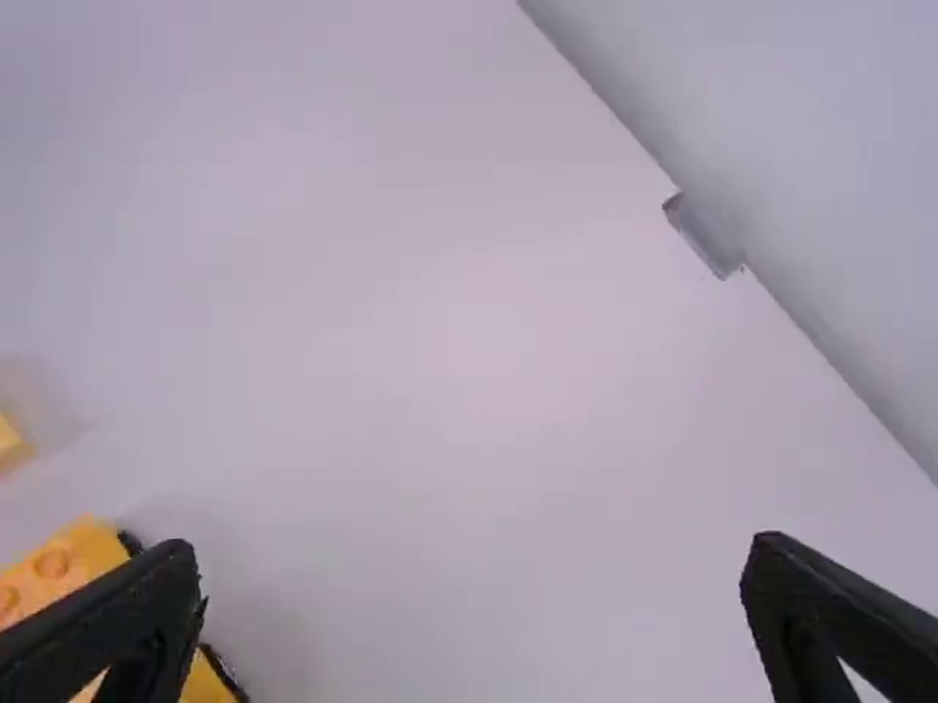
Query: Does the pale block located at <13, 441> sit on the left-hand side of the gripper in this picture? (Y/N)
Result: Y
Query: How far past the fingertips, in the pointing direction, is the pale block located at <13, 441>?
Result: About 9.2 centimetres, forward only.
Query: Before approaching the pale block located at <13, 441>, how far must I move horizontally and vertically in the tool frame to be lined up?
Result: It's 15.8 centimetres to the left and 3.8 centimetres down.
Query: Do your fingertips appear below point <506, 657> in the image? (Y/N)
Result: N.
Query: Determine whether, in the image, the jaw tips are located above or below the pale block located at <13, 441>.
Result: The jaw tips appear below the pale block located at <13, 441> in the image.
